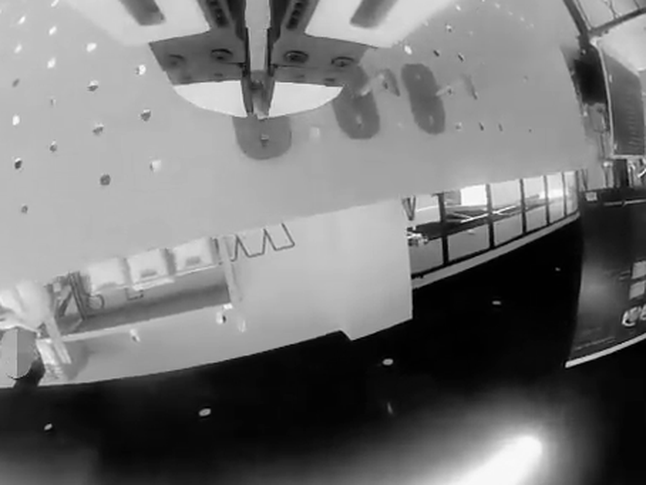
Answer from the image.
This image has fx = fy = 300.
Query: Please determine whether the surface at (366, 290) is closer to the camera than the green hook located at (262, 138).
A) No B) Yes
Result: A
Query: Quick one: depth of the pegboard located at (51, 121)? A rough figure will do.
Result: 0.1m
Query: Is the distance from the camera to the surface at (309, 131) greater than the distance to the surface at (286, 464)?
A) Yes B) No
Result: B
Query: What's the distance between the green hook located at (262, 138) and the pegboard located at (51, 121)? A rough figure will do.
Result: 0.1m
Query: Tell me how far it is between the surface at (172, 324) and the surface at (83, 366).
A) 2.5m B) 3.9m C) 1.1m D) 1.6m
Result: C
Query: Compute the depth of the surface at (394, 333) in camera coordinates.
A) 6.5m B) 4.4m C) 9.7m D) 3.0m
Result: D
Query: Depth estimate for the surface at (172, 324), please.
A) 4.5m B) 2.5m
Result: B
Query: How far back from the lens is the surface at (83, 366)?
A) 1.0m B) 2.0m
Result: B
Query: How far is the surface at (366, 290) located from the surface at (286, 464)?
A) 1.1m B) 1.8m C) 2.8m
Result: B
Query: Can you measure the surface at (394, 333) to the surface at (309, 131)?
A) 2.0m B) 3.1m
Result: B
